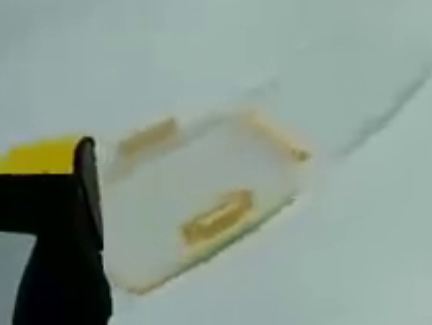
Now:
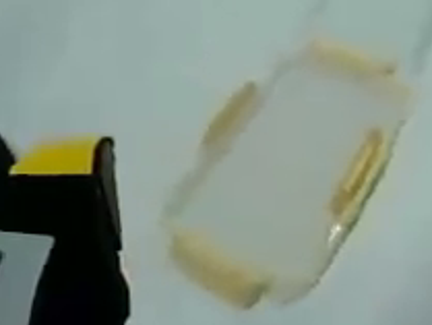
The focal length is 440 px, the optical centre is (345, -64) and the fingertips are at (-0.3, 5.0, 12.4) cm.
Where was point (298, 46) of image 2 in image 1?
[236, 109]
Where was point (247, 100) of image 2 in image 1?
[166, 133]
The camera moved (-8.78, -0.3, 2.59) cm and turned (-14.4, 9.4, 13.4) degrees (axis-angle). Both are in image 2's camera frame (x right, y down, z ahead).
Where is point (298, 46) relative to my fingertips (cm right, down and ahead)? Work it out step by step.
Same point in image 1: (236, 109)
Lens distortion: noticeable, but triangulation still works here
Without the rotation = (236, 109) rotated by (14.4, -9.4, -13.4) degrees = (197, 24)
Parallax in x = 197 - 298 = -101 px
Pixels from centre = 197 - 345 = -148 px
Depth = (focal length · move right - pixels from centre · move ahead) / parallax = (440 · (-8.78) - (-148) · 2.59) / (-101) = (-3863.2 - (-383.32)) / (-101) = -3479.88 / (-101) = 34.5 cm
Right of the camera ≈ -3.8 cm
Down from the camera ≈ 8.9 cm
Offset = (right, down, depth) - fingertips = (-3.8, 8.9, 34.5) - (-0.3, 5.0, 12.4) = (-3.5, 3.9, 22.1) cm
If I closed now, would that point be between the fingertips? no
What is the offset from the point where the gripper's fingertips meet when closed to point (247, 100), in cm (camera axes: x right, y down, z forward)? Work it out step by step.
Same point in image 1: (166, 133)
Lens distortion: too large to triangulate
Depth by eye ≈ 28.3 cm
Right of the camera ≈ -6.8 cm
Down from the camera ≈ 11.3 cm
Offset = (right, down, depth) - fingertips = (-6.8, 11.3, 28.3) - (-0.3, 5.0, 12.4) = (-6.5, 6.3, 15.9) cm
If I closed now, would that point be between the fingertips? no
